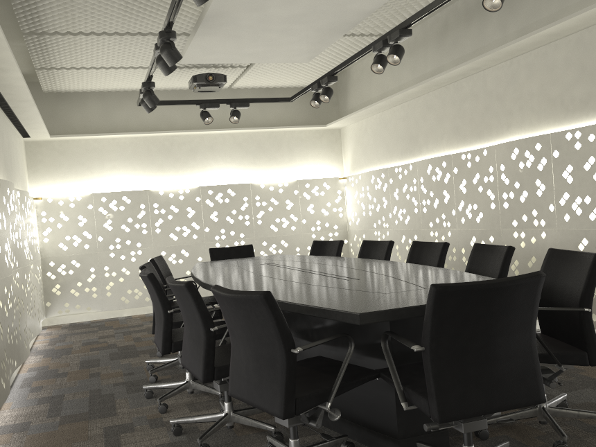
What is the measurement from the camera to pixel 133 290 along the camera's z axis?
22.3 feet

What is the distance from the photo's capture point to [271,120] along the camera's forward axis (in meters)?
7.47

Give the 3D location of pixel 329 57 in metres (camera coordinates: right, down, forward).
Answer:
(0.31, -1.62, 6.04)

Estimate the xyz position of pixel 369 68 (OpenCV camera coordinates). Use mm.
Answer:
(792, -1716, 6861)

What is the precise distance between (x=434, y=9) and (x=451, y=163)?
6.95ft

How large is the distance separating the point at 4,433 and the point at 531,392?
2565 mm

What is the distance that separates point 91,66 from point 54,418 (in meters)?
3.50

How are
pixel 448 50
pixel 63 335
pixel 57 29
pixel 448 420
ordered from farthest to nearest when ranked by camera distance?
pixel 63 335 → pixel 448 50 → pixel 57 29 → pixel 448 420

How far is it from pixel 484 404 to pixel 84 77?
5.14 metres

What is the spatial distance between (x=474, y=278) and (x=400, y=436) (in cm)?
78

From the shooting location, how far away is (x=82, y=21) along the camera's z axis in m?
4.36

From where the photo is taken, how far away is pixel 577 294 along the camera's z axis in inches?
98.8

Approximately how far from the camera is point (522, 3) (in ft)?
14.7

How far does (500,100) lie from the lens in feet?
15.7

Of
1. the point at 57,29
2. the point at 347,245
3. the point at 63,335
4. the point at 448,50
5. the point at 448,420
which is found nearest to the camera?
the point at 448,420

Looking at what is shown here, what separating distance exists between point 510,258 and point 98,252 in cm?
481

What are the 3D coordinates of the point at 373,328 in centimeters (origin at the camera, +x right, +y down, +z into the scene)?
(31, 43, 251)

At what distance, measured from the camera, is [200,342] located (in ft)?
8.76

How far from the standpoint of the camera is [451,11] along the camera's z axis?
17.5 ft

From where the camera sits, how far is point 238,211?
7188 millimetres

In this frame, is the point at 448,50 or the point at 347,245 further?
the point at 347,245

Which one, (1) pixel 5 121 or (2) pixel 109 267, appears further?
(2) pixel 109 267
